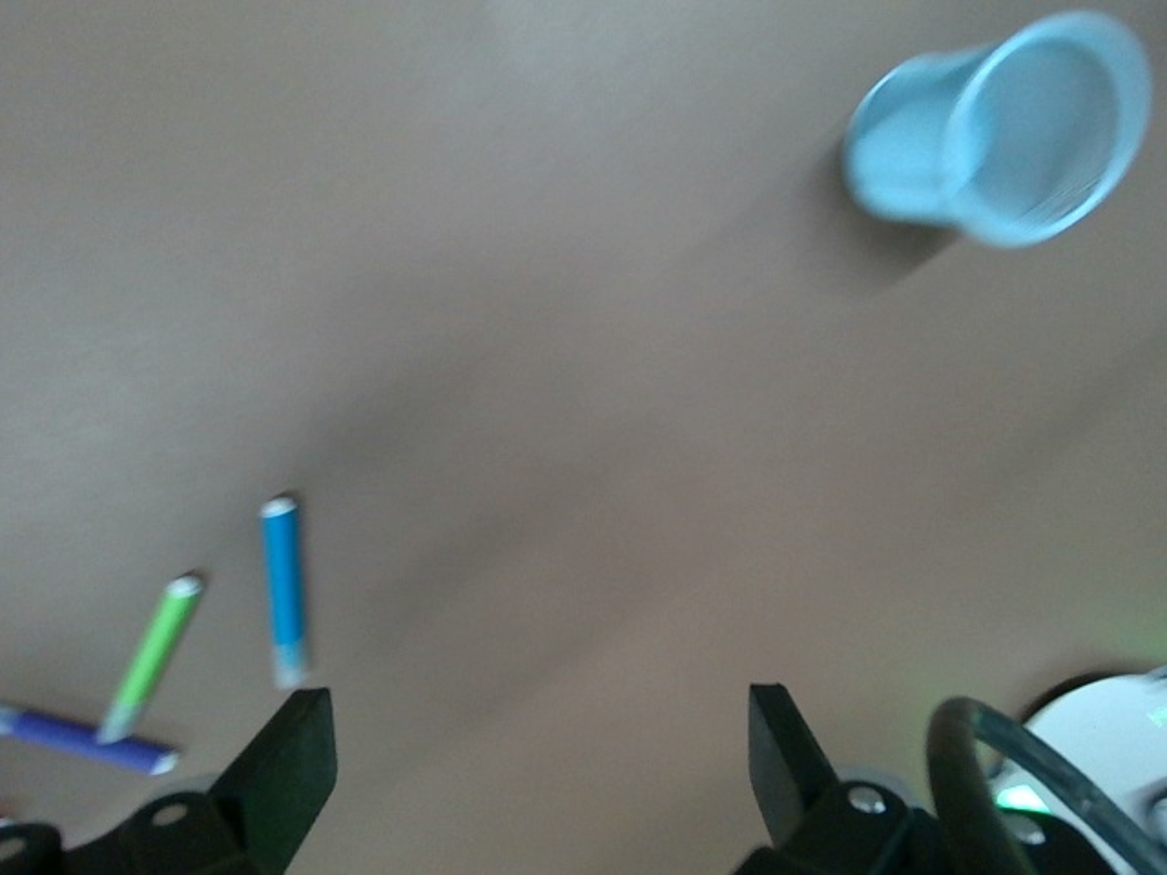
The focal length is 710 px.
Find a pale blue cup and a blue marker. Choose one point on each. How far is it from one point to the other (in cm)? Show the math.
Pale blue cup: pixel (1003, 141), depth ≈ 37.8 cm
Blue marker: pixel (281, 514), depth ≈ 41.3 cm
Difference in the image plane ≈ 45.4 cm
Depth difference = 41.3 − 37.8 = 3.5 cm
Total distance = √(difference in the image plane² + depth difference²) = √(45.4² + 3.5²) = 45.5 cm
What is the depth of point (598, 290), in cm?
40.4
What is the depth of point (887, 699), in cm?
54.7
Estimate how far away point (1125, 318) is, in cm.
45.2
